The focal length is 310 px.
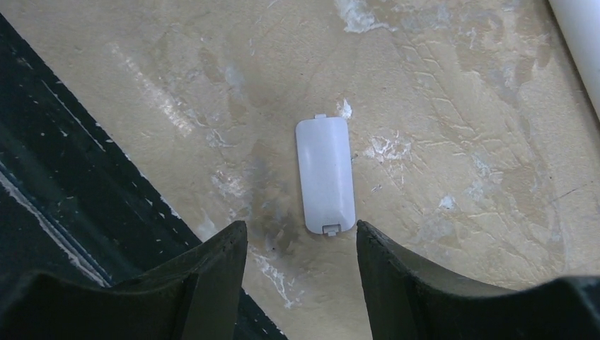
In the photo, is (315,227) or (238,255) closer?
(238,255)

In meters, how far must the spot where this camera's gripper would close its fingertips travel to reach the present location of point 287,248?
0.03

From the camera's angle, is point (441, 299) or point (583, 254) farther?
point (583, 254)

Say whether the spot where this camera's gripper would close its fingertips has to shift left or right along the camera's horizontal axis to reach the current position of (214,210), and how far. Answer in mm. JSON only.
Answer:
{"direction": "left", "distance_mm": 49}

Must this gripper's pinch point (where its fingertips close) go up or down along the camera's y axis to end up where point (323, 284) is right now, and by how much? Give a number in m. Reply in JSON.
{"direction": "down", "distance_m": 0.038}

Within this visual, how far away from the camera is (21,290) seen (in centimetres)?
3.3

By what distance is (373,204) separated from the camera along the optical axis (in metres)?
0.17

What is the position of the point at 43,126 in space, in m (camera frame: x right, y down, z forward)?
(-0.142, -0.026, 0.165)

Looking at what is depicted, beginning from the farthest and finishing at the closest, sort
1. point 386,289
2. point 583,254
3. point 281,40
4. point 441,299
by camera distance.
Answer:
1. point 583,254
2. point 281,40
3. point 386,289
4. point 441,299

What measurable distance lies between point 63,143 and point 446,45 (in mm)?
211

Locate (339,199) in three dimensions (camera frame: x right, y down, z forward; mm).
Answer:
(18, 13, 165)

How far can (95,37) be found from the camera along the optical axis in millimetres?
155

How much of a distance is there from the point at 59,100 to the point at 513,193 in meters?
0.25

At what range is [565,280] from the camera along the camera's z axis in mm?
35

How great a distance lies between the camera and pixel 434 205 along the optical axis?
6.72 inches

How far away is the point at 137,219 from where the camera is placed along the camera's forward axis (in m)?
0.17

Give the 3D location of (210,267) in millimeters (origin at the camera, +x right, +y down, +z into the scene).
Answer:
(-27, 27, 88)

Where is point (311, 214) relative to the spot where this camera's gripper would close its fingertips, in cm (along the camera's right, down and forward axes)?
(0.5, -0.4, 2.0)

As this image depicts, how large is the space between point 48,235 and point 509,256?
10.42 inches

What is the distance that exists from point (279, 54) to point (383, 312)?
127mm

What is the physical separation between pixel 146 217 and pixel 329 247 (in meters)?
0.11

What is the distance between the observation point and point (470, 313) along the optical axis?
0.156 feet

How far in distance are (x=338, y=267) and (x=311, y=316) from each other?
0.04 m

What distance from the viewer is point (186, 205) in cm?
17.1

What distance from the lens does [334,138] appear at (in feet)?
0.53

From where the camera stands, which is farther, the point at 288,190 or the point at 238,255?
the point at 288,190

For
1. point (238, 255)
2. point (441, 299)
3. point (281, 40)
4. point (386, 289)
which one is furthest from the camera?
point (281, 40)
